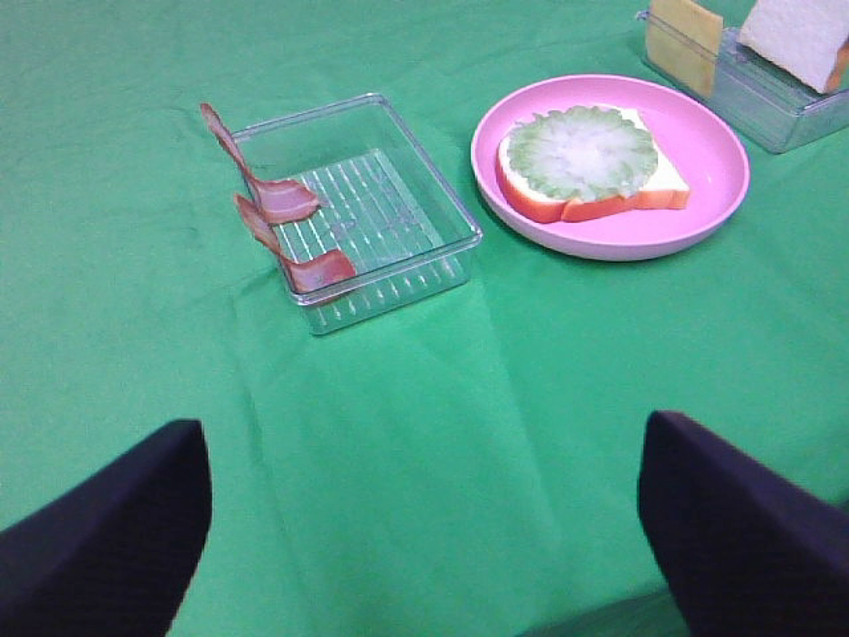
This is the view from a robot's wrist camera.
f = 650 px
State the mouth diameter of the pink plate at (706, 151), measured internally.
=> Approximately 20cm.
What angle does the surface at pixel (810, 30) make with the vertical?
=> Approximately 9°.
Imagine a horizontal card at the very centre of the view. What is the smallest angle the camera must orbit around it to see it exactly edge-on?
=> Approximately 52°.
